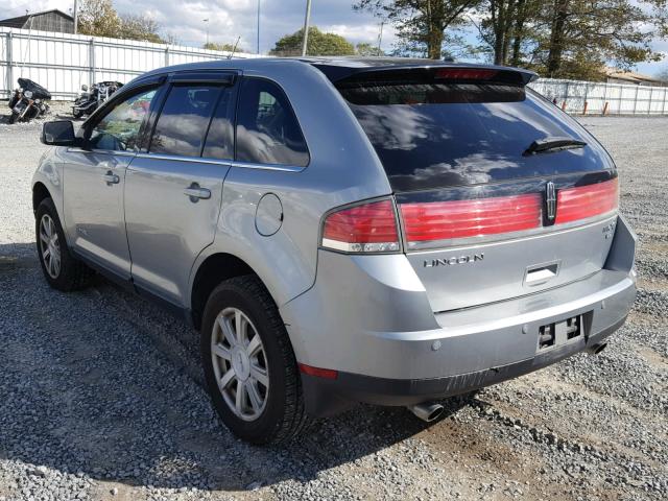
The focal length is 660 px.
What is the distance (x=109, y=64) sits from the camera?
26750mm

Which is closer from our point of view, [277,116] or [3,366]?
[277,116]

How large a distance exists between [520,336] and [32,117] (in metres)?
20.0

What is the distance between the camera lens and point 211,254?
3.18m

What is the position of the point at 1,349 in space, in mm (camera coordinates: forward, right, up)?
(4164, -2105, -625)

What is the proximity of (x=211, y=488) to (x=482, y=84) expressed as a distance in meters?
2.25

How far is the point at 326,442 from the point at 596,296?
143cm

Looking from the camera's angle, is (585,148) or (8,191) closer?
(585,148)

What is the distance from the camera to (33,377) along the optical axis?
3779 millimetres

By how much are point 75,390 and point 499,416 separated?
2292mm

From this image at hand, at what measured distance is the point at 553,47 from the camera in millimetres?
38406

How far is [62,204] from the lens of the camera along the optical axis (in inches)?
195

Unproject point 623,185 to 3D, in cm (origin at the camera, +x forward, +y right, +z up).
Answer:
(1135, 500, 113)

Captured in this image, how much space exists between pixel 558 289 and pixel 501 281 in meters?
0.39

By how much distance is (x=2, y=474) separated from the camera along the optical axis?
2865mm

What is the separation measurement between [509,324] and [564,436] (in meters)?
0.94

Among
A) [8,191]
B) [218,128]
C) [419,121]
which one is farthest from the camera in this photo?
[8,191]

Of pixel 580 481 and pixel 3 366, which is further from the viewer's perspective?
pixel 3 366

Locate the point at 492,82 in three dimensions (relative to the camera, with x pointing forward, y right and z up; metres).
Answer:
(3.25, 0.78, 0.83)

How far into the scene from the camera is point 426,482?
9.35ft

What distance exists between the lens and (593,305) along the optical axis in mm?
2934

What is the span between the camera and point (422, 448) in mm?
3115

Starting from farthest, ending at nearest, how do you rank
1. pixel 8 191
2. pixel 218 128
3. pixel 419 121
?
pixel 8 191
pixel 218 128
pixel 419 121
